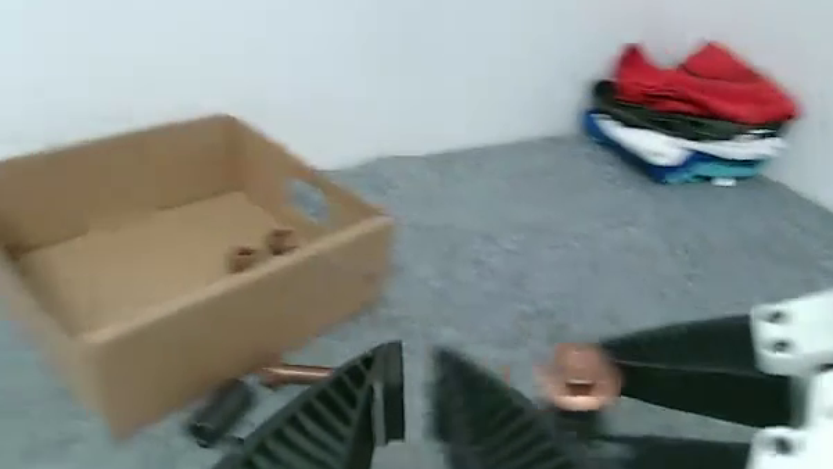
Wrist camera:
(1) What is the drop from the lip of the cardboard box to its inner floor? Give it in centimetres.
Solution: 6
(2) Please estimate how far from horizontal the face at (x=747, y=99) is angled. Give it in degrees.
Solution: 22
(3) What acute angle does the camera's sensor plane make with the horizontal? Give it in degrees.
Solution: 57
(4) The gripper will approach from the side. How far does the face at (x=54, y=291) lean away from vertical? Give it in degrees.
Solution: 90
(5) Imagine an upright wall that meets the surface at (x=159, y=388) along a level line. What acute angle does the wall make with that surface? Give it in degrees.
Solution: 0
